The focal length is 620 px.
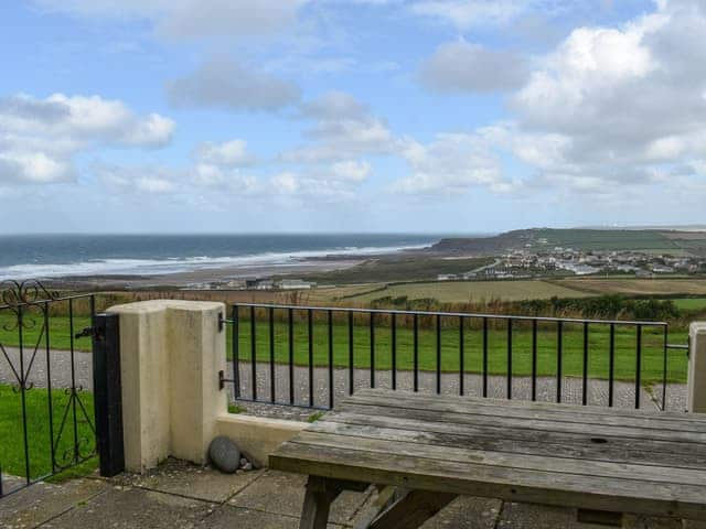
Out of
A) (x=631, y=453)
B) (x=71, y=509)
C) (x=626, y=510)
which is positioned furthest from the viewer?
(x=71, y=509)

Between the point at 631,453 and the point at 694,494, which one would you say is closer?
the point at 694,494

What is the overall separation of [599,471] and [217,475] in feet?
10.4

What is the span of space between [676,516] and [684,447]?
0.61m

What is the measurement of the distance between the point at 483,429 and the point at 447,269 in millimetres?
46819

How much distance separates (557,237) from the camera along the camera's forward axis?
6600cm

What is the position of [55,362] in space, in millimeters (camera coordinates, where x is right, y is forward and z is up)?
(-5370, 11156, -1764)

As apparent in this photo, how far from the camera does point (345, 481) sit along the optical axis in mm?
2760

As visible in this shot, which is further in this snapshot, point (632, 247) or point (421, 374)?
point (632, 247)

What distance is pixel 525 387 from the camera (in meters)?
9.08

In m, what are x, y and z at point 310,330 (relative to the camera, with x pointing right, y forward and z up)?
(-0.35, 5.14, -0.55)

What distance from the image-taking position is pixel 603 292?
837 inches

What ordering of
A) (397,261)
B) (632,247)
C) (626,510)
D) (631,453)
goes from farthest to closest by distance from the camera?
1. (397,261)
2. (632,247)
3. (631,453)
4. (626,510)

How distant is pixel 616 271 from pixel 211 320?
30.2 meters

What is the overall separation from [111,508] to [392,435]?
2.44 metres

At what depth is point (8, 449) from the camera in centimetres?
568

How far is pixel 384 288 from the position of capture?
100 ft

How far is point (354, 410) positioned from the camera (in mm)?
3260

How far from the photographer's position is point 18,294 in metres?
4.36

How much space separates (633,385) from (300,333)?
728 centimetres

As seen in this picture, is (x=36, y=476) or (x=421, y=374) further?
(x=421, y=374)

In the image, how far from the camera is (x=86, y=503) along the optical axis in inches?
169

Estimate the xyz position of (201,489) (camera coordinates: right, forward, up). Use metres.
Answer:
(-1.11, 4.54, -1.66)
